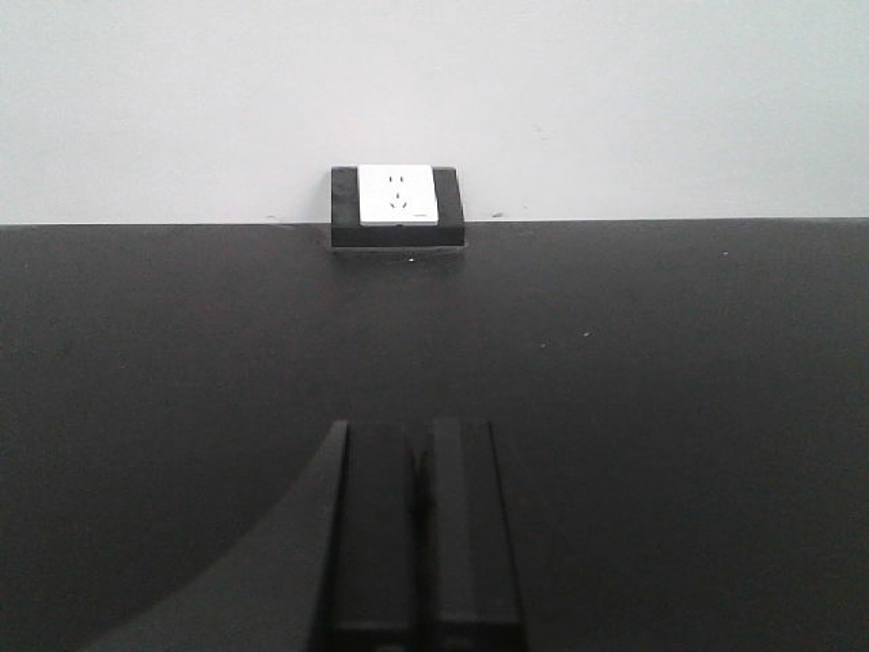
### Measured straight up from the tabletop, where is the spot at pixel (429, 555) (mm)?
Its height is 187 millimetres.

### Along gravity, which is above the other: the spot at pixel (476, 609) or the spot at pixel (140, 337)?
The spot at pixel (476, 609) is higher.

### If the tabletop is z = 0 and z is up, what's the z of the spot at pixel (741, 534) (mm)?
Its height is 0 millimetres.

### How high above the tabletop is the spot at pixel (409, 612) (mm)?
Its height is 187 millimetres.

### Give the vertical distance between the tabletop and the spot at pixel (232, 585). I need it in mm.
Its height is 191 millimetres.

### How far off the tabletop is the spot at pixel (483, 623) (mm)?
It's 188 millimetres up.

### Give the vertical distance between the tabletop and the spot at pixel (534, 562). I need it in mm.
It's 188 millimetres up.

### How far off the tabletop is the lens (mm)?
The camera is at 253 millimetres.

